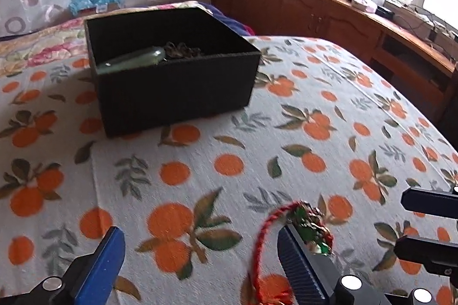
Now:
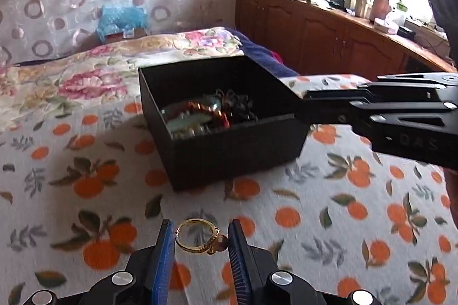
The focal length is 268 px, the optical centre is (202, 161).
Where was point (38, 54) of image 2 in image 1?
[11, 31]
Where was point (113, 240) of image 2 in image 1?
[40, 186]
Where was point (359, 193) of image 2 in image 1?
[316, 145]
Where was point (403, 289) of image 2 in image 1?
[369, 252]
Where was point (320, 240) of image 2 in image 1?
[267, 191]
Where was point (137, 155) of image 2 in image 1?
[76, 105]
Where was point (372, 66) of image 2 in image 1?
[348, 43]
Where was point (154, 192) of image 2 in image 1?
[87, 139]
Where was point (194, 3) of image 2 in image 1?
out of view
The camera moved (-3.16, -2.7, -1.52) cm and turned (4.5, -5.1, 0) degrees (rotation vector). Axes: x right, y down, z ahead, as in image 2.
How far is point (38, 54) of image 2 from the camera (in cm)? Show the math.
In image 1: (11, 31)
Lens distortion: too large to triangulate
Estimated depth ≈ 159.0 cm
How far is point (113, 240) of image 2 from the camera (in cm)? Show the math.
In image 1: (40, 186)
Lens distortion: too large to triangulate
Estimated depth ≈ 18.1 cm
